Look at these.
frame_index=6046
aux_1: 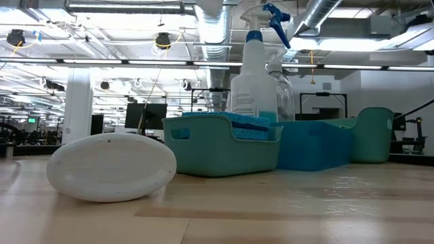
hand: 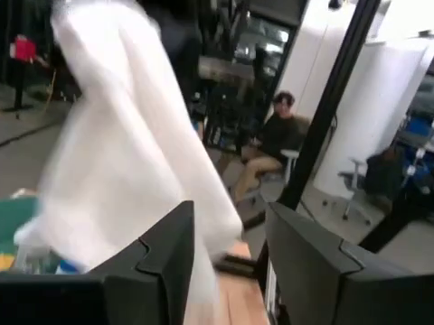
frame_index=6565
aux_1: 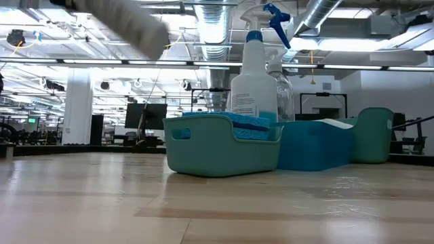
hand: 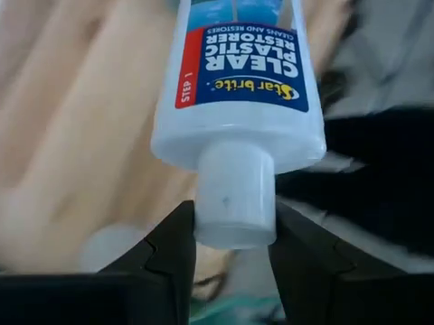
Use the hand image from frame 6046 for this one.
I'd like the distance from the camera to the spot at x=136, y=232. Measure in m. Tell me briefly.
Approximately 0.14 m.
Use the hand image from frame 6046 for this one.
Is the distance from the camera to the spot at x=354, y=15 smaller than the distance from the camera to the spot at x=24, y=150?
Yes
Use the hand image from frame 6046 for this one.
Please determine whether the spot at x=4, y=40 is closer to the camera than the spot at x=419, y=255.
No
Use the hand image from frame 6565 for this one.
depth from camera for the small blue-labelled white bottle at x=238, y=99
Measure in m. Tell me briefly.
Somewhere near 0.09 m.
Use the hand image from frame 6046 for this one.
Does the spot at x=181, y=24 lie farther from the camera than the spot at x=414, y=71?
No
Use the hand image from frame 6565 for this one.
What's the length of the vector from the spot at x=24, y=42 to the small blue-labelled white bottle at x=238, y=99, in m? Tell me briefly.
approx 0.27 m
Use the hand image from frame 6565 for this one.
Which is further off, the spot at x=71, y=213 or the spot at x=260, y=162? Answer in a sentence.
I'd go with the spot at x=71, y=213.
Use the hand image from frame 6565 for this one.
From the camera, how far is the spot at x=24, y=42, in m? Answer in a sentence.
The depth is 0.26 m.
